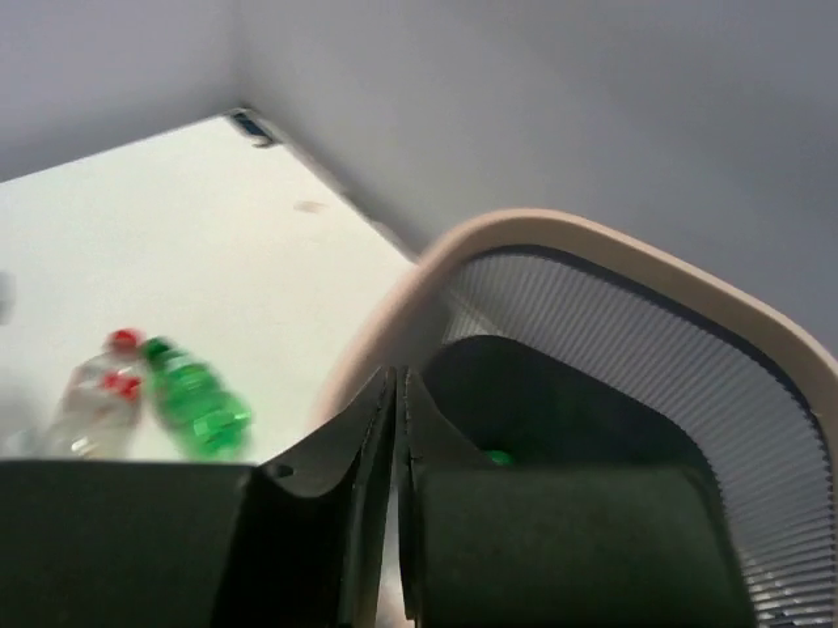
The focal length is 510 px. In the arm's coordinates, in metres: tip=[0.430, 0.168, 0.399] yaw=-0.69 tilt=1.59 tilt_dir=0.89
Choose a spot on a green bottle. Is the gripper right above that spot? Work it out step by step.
Green bottle: pixel (197, 406)
Spot straight below the gripper: (346, 621)
Gap right in the image ≈ -0.158 m
Gap up in the image ≈ 0.161 m
Image right, in the arm's axes = (cos(yaw), sin(yaw)) = (cos(-0.69), sin(-0.69)) = (0.771, -0.637)
Image up, in the arm's axes = (-sin(yaw), cos(yaw)) = (0.637, 0.771)
Move = gap right × image right + gap up × image up = -0.158 × (0.771, -0.637) + 0.161 × (0.637, 0.771) = (-0.019, 0.225) m
Goal = tip + move = (0.430, 0.168) + (-0.019, 0.225) = (0.411, 0.393) m
Length of the move = √((-0.019)² + 0.225²) = 0.226 m
Lined up (within 0.02 m)? 0.226 ≥ 0.02, so no
